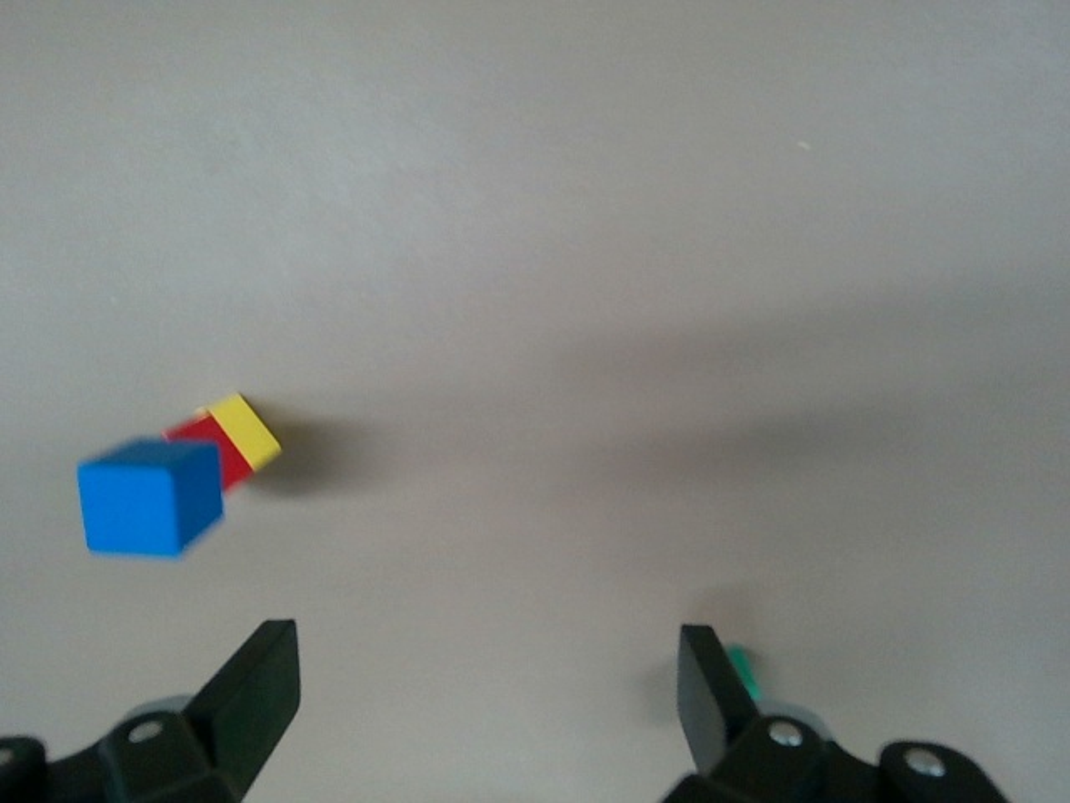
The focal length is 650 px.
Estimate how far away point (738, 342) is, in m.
0.445
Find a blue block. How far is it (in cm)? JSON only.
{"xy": [151, 492], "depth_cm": 33.7}
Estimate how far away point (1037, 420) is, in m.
0.452
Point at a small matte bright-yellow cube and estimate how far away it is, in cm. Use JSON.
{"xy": [231, 410], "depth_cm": 44.2}
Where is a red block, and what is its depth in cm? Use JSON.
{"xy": [203, 427], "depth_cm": 40.9}
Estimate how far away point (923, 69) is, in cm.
39.8
